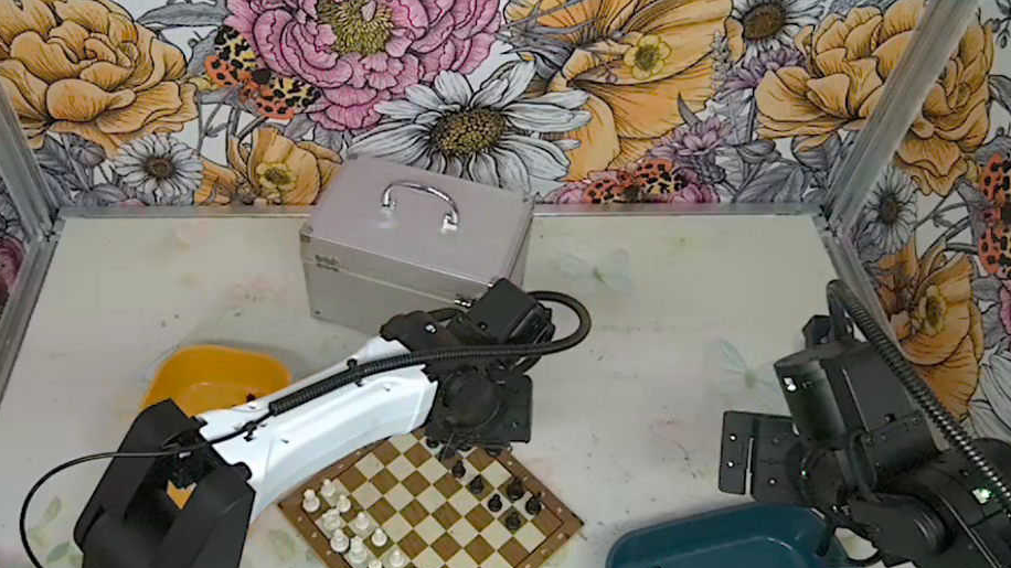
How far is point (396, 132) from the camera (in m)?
1.19
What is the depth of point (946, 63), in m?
1.05
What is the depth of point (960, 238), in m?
1.03
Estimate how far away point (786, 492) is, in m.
0.65
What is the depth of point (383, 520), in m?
0.91
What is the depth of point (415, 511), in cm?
92.4
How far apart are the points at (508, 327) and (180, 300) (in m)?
0.59
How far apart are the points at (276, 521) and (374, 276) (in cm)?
30.4
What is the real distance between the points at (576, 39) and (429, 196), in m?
0.29
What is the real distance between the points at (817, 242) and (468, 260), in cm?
58.8
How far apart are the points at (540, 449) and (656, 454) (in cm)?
13.7
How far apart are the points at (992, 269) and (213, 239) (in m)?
1.02
